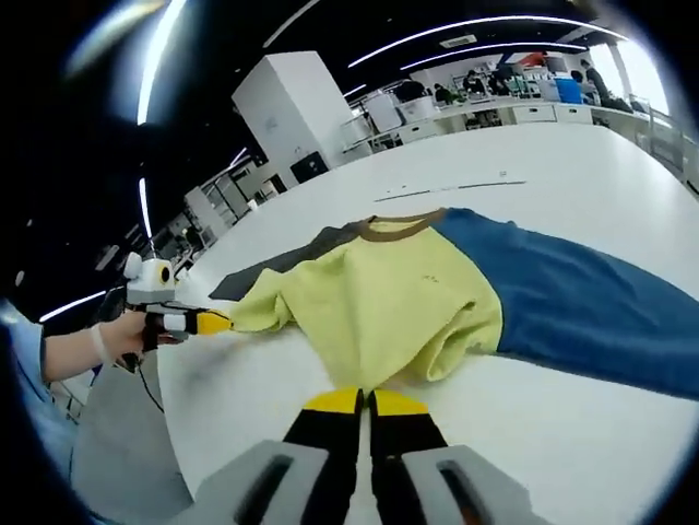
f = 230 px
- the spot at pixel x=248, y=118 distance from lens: 233.6 centimetres.
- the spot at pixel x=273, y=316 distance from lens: 26.5 centimetres.
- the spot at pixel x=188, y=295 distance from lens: 69.1 centimetres.
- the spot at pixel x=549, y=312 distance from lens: 12.2 centimetres.
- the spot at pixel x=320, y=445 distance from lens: 6.0 centimetres.
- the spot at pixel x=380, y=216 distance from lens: 38.2 centimetres.
